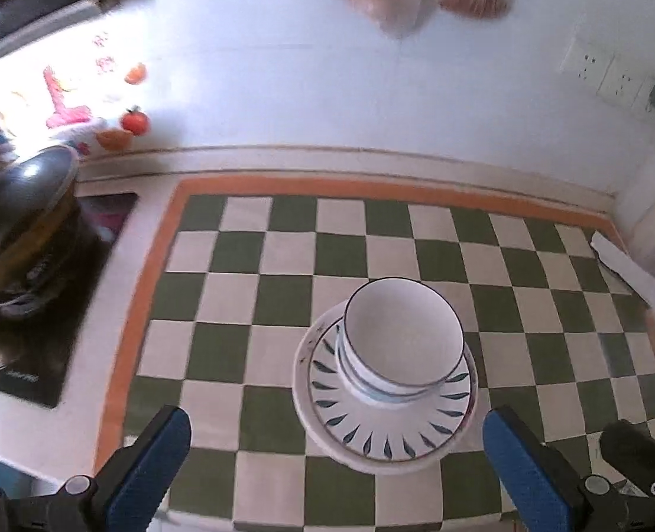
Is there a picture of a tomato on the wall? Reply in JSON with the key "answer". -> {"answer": "yes"}
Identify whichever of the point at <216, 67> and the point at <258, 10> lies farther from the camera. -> the point at <216, 67>
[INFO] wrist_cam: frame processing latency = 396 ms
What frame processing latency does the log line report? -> The reported frame processing latency is 396 ms.
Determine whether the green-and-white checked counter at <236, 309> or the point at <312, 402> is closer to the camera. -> the point at <312, 402>
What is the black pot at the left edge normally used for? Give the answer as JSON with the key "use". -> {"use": "cooking food"}
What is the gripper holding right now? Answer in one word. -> Nothing
